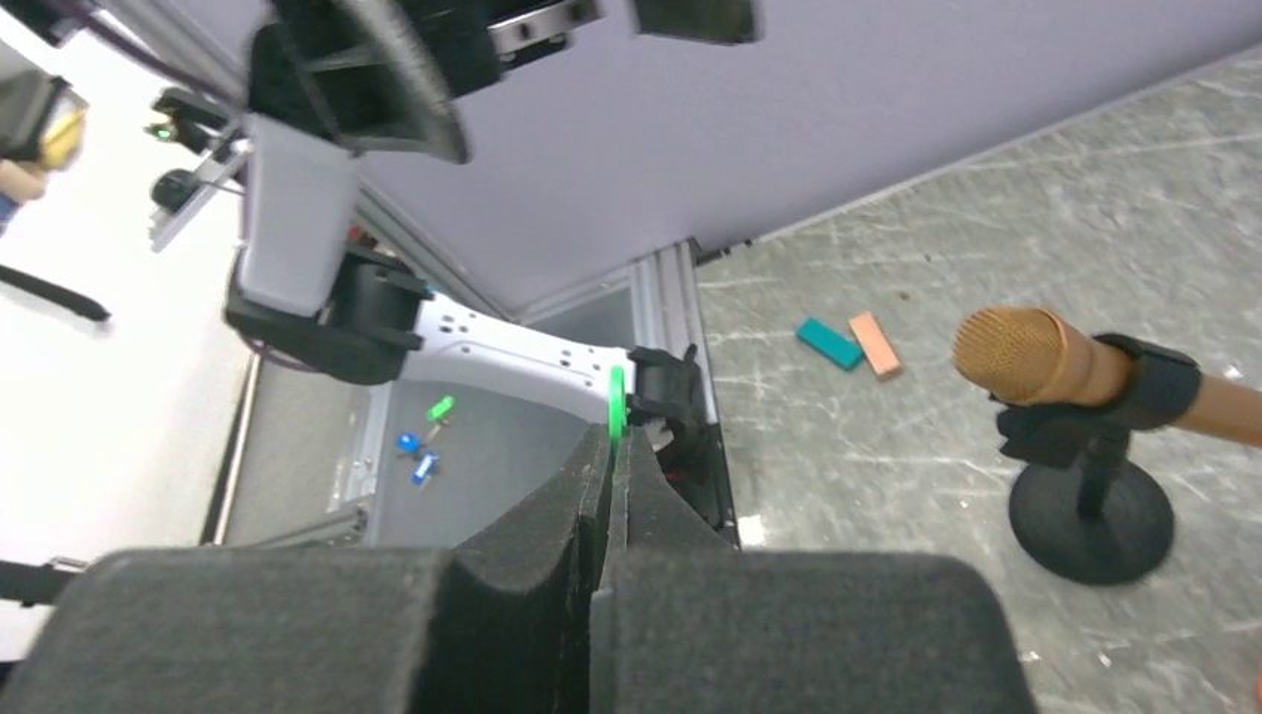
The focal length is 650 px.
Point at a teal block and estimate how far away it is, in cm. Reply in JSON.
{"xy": [817, 333], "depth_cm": 70.0}
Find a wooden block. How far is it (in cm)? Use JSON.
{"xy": [878, 353], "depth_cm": 65.4}
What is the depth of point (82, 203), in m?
2.349
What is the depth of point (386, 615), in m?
0.031
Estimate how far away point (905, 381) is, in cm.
64.3
